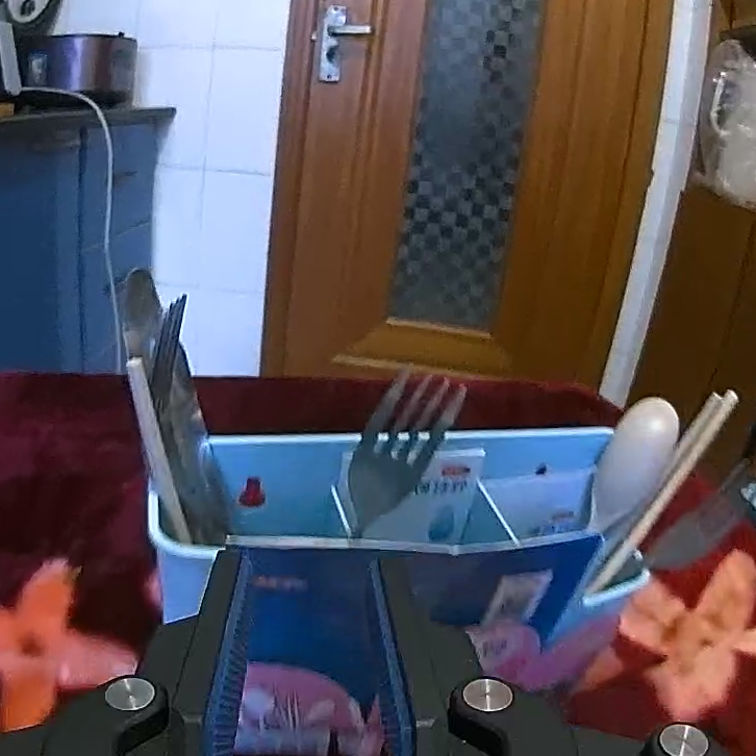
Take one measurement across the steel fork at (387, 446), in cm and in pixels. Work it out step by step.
Actual size ≈ 2.5 cm
Endpoints: (361, 432), (428, 468)
Size in pixels = √((428 - 361)² + (468 - 432)²) = 76 px
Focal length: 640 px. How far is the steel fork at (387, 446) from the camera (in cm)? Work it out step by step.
Distance from the camera = focal length × actual size / size in pixels = 640 × 2.5 / 76 = 21.1 cm
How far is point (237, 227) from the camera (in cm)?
150.4
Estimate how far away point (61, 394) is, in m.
0.460
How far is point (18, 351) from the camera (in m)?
0.990
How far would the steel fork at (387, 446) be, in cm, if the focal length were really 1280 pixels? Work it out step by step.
Distance from the camera = focal length × actual size / size in pixels = 1280 × 2.5 / 76 = 42.1 cm
